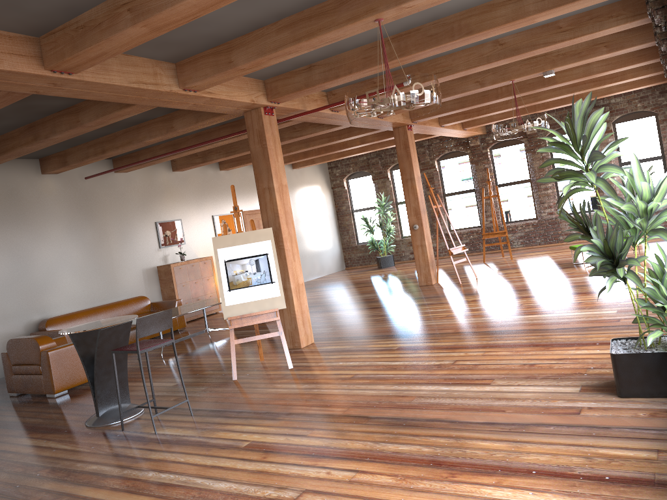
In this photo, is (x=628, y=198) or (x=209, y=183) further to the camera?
(x=209, y=183)

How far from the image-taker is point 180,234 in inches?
481

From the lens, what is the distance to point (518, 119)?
817 centimetres

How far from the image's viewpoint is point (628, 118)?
1343cm

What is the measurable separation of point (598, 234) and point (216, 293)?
31.5ft

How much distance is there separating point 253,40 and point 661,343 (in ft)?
13.8

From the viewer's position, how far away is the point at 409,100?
4.47m

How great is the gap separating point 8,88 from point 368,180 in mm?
12876

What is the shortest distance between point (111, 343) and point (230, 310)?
4.40 ft

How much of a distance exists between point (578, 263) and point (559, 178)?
730 cm

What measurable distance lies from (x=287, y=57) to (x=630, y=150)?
10.9 metres

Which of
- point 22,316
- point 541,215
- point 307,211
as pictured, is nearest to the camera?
point 22,316

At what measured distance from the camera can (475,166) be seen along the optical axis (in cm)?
1525

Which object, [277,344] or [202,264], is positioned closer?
[277,344]

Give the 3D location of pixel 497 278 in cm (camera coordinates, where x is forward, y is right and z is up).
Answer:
(1037, 294, -100)

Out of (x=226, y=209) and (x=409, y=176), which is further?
(x=226, y=209)

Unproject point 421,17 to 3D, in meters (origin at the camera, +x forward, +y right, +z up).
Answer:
(5.81, 0.89, 2.07)

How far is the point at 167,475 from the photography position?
392 cm

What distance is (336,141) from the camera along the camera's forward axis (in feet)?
39.0

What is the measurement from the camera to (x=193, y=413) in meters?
5.25

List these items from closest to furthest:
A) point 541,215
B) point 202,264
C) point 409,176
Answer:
point 409,176 → point 202,264 → point 541,215

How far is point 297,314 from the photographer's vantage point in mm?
7274

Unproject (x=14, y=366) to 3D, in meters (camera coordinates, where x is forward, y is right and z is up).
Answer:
(7.23, -4.00, -1.80)
